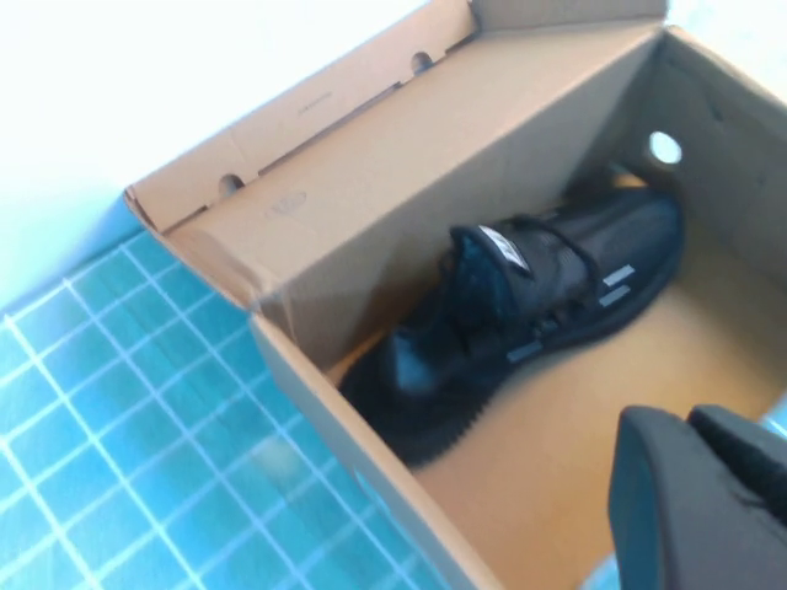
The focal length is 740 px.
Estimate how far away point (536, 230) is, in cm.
46.5
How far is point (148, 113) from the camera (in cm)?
47.3
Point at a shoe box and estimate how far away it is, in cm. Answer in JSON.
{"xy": [312, 212], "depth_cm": 44.8}
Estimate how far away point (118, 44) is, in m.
0.42
